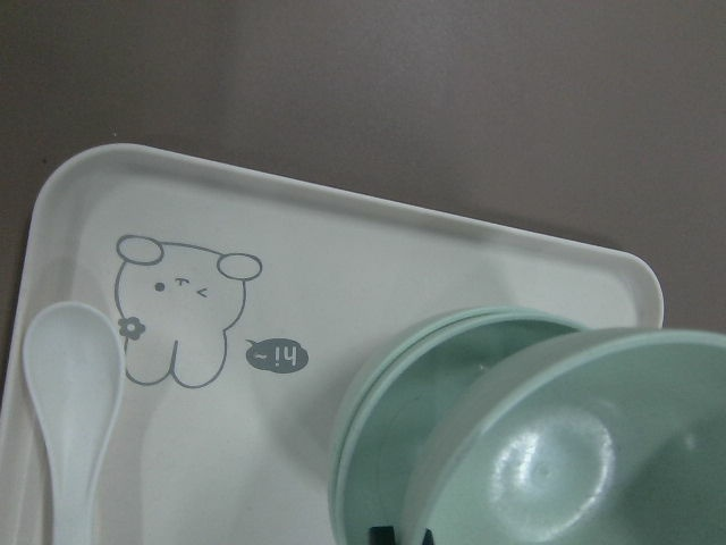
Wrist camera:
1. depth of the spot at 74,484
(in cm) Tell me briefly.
Close to 21.0 centimeters.
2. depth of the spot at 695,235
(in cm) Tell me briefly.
Close to 30.8 centimeters.
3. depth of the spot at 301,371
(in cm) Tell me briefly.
Close to 24.7 centimeters.
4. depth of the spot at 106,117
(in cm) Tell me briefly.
Close to 21.4 centimeters.
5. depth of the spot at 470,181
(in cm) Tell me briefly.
Close to 26.3 centimeters.
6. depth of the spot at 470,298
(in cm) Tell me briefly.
Close to 26.8 centimeters.
